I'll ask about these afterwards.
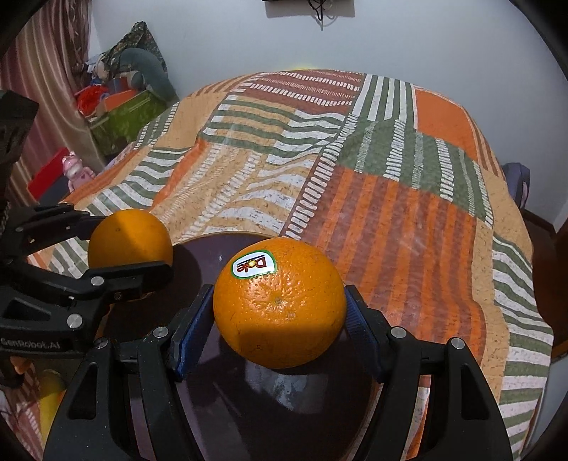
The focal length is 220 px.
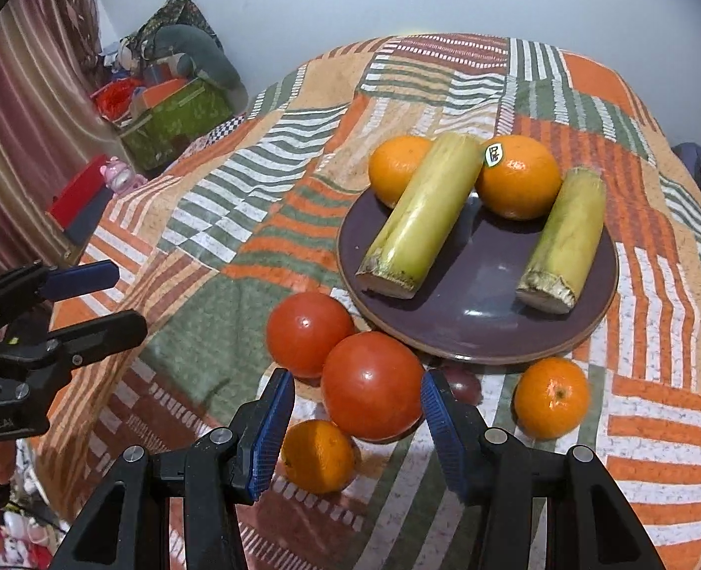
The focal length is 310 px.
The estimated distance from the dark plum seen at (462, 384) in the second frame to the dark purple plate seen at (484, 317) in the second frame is 1.8 in.
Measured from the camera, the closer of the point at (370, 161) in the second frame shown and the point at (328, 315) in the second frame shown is the point at (328, 315) in the second frame shown.
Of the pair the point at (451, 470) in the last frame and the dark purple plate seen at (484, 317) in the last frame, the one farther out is the dark purple plate seen at (484, 317) in the last frame.
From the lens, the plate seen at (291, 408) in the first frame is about 3.7 in away.
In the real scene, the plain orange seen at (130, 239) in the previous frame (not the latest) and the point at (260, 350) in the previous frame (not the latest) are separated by 3.7 in, point to point.
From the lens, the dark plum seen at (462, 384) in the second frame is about 5.1 in away.
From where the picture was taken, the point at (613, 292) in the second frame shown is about 5.0 in away.
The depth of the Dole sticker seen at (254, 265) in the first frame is 3.7 in.
